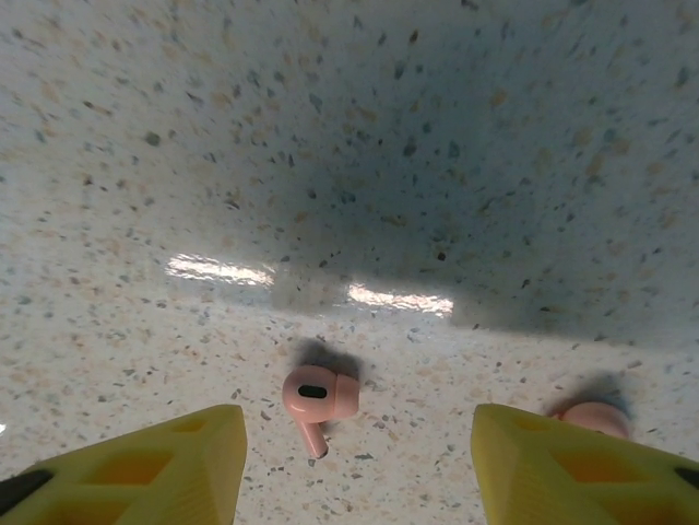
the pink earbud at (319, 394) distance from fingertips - 1 inch
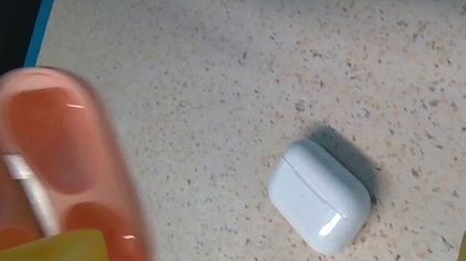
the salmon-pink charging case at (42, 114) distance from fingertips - 3 inches
